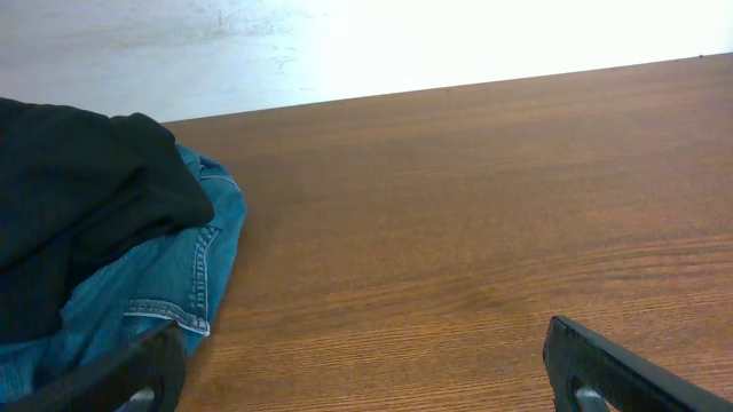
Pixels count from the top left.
Please tell me the depth of the cloth @ <100, 189> as seen from the camera.

244 mm.

Looking at the image, how far left or right of the fingertips is the cloth @ <100, 189>?

177 mm left.

